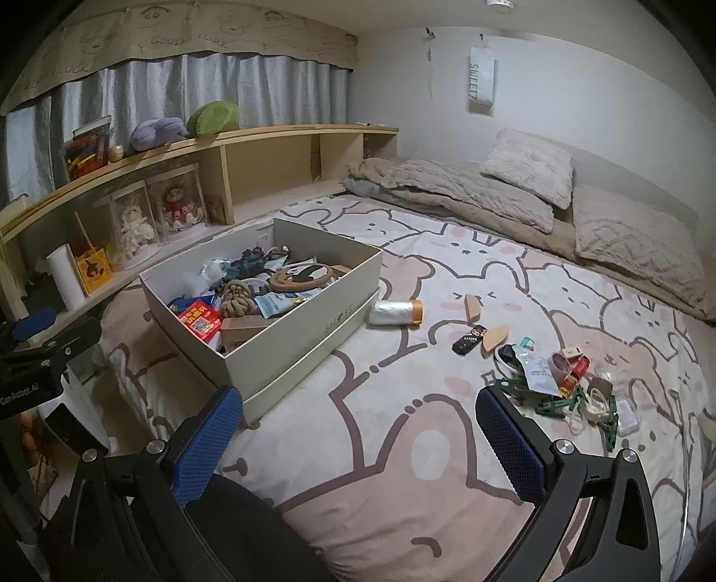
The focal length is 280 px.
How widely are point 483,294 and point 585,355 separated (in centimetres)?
25.6

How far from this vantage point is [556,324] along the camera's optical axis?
461 mm

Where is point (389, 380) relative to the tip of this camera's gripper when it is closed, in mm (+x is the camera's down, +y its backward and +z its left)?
(60, -231, -38)

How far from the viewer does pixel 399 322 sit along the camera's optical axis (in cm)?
45.2

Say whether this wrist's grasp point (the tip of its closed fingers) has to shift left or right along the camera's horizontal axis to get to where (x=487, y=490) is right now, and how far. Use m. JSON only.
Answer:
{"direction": "right", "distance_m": 0.132}

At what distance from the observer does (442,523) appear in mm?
198

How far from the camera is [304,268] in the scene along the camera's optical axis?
1.408 feet

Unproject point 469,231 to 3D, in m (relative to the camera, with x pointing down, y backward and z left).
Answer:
(-0.245, -0.815, -0.351)

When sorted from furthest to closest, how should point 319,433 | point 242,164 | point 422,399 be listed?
point 242,164 > point 422,399 > point 319,433

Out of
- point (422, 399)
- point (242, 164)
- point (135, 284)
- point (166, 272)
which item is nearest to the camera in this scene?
point (422, 399)

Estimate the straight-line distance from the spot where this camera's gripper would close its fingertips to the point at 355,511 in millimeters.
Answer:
185

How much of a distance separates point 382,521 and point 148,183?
891 millimetres

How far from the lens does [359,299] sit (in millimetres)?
425

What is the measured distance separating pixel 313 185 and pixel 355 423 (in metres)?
1.156

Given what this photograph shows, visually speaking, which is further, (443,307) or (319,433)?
(443,307)

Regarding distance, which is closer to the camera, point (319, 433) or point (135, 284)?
point (319, 433)

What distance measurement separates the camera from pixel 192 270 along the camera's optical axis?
0.413 meters

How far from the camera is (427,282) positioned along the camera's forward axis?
0.593 meters

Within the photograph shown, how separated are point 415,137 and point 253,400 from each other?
4.842ft

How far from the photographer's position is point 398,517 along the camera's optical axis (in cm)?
21.0

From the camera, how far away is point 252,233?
1.655 ft

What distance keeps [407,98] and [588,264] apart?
3.906ft

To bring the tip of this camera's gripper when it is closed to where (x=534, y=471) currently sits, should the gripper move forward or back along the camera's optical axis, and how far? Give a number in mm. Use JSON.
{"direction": "back", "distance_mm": 71}

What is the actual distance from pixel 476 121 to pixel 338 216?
89.2 centimetres

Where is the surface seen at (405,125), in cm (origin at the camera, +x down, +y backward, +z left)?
(-98.9, -124.8, -24.7)

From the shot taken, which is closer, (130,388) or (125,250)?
(130,388)

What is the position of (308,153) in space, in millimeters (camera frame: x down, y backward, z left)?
(-754, -1185, 249)
